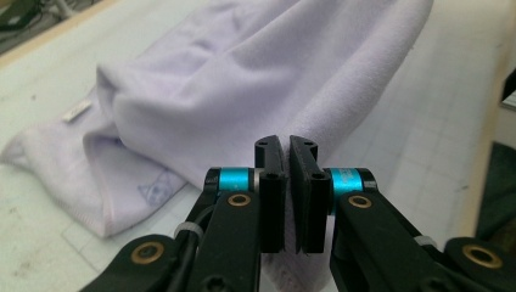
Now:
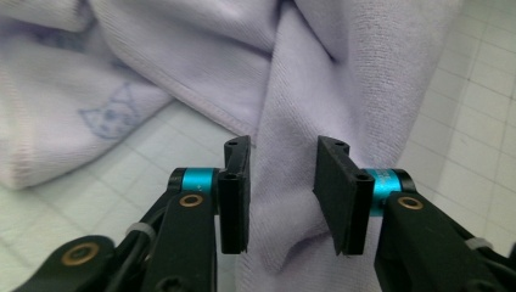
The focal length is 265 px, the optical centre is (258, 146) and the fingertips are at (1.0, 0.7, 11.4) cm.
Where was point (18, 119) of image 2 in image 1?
[104, 192]
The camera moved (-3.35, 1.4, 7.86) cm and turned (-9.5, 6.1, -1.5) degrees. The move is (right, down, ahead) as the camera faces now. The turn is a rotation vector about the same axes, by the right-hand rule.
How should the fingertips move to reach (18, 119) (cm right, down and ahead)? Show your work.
Same point in image 1: (104, 192)
Lens distortion: small
Corrected for the turn = (104, 192) rotated by (9.5, -6.1, 1.5) degrees = (66, 145)
Shift in x = 66 − 18 = 48 px
Pixels from centre = 66 − 258 = -192 px
Depth = (focal length × move right − pixels from centre × move ahead) ÷ shift = (265 × (-3.35) − (-192) × 7.86) ÷ 48 = (-887.75 − (-1509.12)) ÷ 48 = 621.37 ÷ 48 = 12.9 cm
Right of the camera = (x − centre x) × depth ÷ focal length = (18 − 258) × 12.9 ÷ 265 = -11.7 cm
Down from the camera = (y − centre y) × depth ÷ focal length = (119 − 146) × 12.9 ÷ 265 = -1.3 cm
Offset = (right, down, depth) − fingertips = (-11.7, -1.3, 12.9) − (1.0, 0.7, 11.4) = (-12.7, -2.0, 1.5) cm
Is that point where the fingertips would close? no
